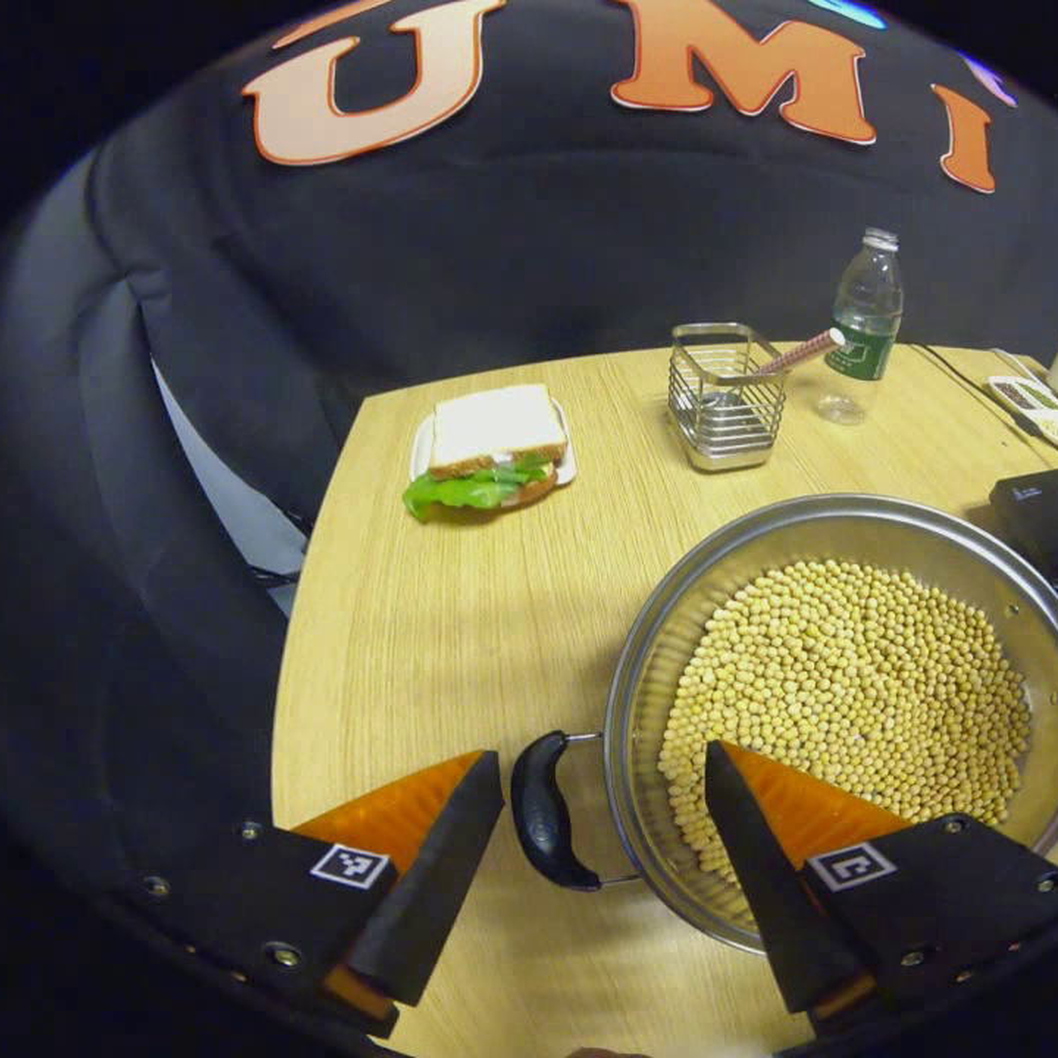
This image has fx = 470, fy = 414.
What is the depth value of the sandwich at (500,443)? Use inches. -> approx. 13.2 in
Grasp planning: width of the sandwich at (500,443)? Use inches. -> approx. 4.0 in
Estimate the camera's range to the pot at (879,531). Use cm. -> approx. 23.5 cm
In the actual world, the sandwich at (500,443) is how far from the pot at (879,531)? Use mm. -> approx. 265 mm
